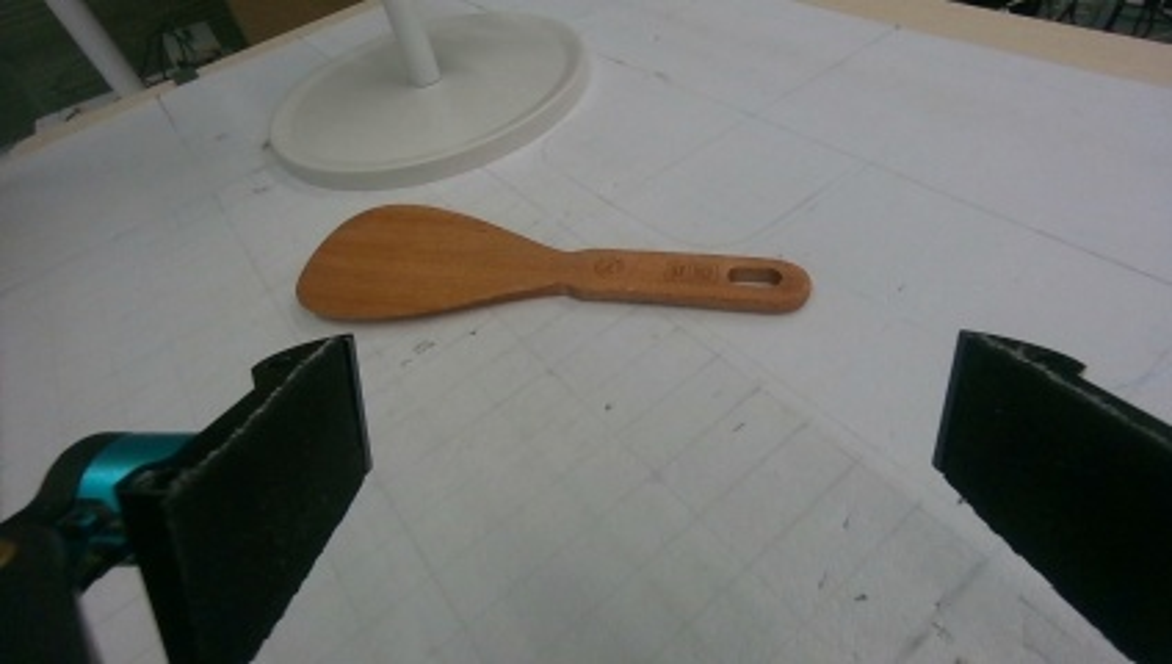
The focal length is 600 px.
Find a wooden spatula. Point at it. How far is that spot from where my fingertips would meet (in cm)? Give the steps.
Where the fingertips would meet: pixel (633, 366), depth ~ 11.2 cm
Wooden spatula: pixel (413, 261), depth ~ 27.2 cm
Ahead = object depth - fingertip depth = 27.2 - 11.2 = 16.0 cm
Right of the fingertips ~ -8.7 cm
Down from the fingertips ~ -3.8 cm
Straight-line distance = sqrt(ahead**2 + right**2 + down**2) = sqrt(16.0**2 + (-8.7)**2 + (-3.8)**2) = 18.6 cm
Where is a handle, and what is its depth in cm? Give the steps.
Pixel: (689, 280)
Edge pixels: (571, 271), (808, 288)
Size in pixels = sqrt((808 - 571)**2 + (288 - 271)**2) = 238 px
Physical size ~ 9.2 cm
Depth = focal length * physical size / size in pixels = 600 * 9.2 / 238 = 23.2 cm
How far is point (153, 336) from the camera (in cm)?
27.7
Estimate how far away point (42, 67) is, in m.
2.210
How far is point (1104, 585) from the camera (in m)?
0.067
